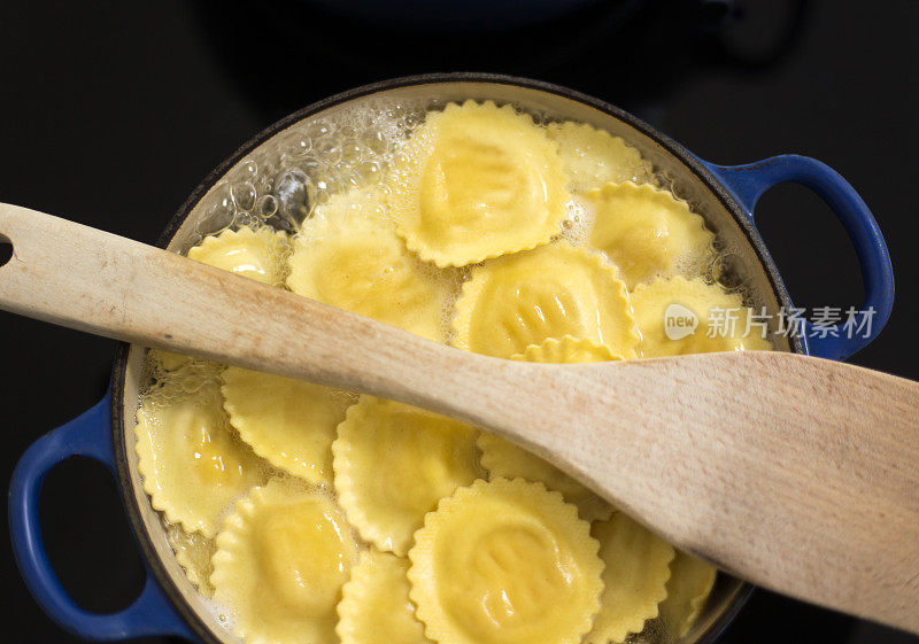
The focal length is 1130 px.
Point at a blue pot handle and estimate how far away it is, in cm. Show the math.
Position in the image: (37, 557)
Edges: (41, 437), (113, 639)
Size in pixels = sqrt((113 - 41)^2 + (639 - 437)^2) = 214 px
Physical size ≈ 6.9 cm
Distance from the camera = focal length * physical size / size in pixels = 1130 * 6.9 / 214 = 36.4 cm
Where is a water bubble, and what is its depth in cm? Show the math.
Position in the image: (294, 195)
Edges: (294, 224), (295, 169)
Size in pixels = sqrt((295 - 294)^2 + (224 - 169)^2) = 55 px
Physical size ≈ 1.9 cm
Distance from the camera = focal length * physical size / size in pixels = 1130 * 1.9 / 55 = 39.0 cm
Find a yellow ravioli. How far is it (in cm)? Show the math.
Position in the image: (545, 302)
Edges: (457, 307), (627, 300)
Size in pixels = sqrt((627 - 457)^2 + (307 - 300)^2) = 170 px
Physical size ≈ 5.8 cm
Distance from the camera = focal length * physical size / size in pixels = 1130 * 5.8 / 170 = 38.6 cm
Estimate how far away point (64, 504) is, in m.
0.429
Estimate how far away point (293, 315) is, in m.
0.349
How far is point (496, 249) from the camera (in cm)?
38.7
